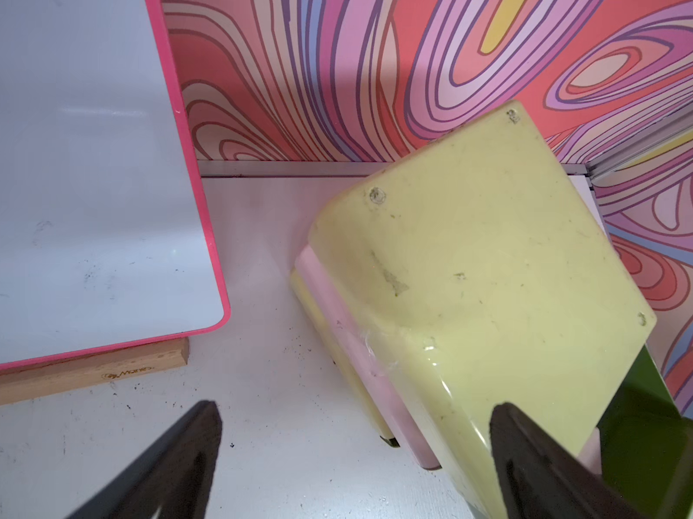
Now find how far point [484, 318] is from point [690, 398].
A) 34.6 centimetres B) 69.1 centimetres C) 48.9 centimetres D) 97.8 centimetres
B) 69.1 centimetres
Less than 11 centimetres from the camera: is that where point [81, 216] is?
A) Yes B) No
B) No
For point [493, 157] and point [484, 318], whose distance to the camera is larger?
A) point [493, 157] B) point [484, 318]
A) point [493, 157]
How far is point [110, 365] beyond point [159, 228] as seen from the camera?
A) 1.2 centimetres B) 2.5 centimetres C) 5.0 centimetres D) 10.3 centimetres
C) 5.0 centimetres
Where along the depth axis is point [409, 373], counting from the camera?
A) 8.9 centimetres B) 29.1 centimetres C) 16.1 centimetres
C) 16.1 centimetres
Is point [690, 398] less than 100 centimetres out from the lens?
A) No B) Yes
B) Yes
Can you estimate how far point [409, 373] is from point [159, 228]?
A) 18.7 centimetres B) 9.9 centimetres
A) 18.7 centimetres
